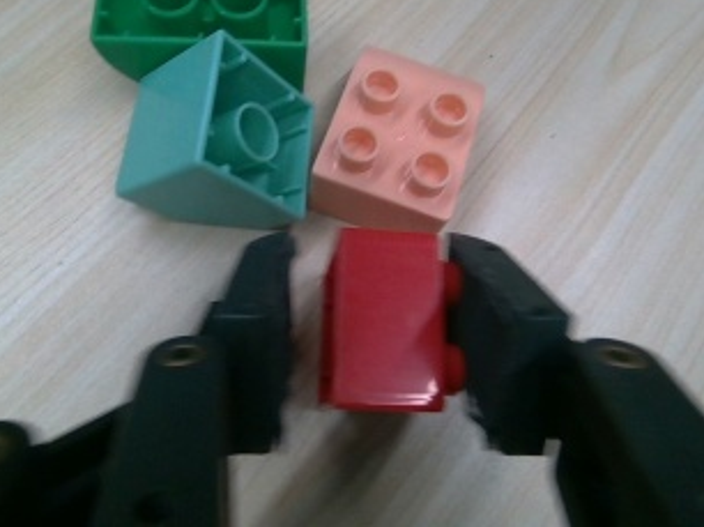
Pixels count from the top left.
The real width of the teal brick at (217, 153) is roughly 4.0 centimetres.
The teal brick at (217, 153) sits 10.4 centimetres from the camera.
